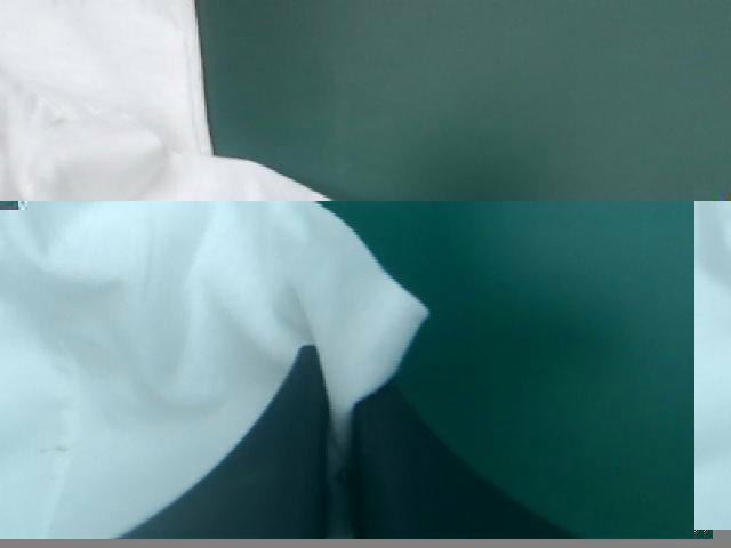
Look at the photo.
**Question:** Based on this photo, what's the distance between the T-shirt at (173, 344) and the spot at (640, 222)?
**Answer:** ~0.124 m

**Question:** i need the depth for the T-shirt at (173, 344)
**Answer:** It's about 0.151 m away.

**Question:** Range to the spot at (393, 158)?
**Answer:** Somewhere near 0.149 m.

